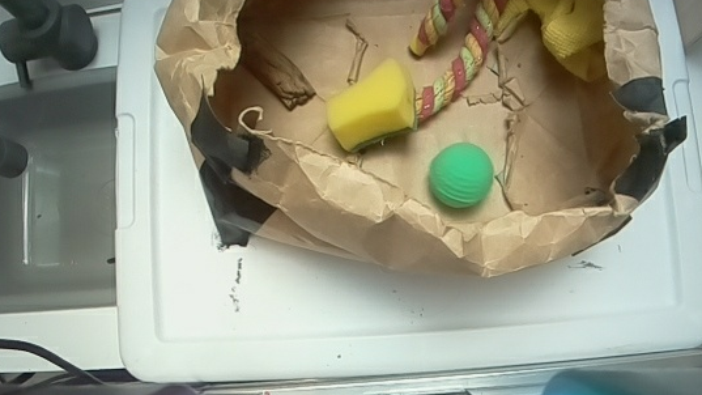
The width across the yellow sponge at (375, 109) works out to 37 millimetres.
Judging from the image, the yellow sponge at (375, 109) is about 56 millimetres long.
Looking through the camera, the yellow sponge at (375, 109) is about 258 millimetres away.
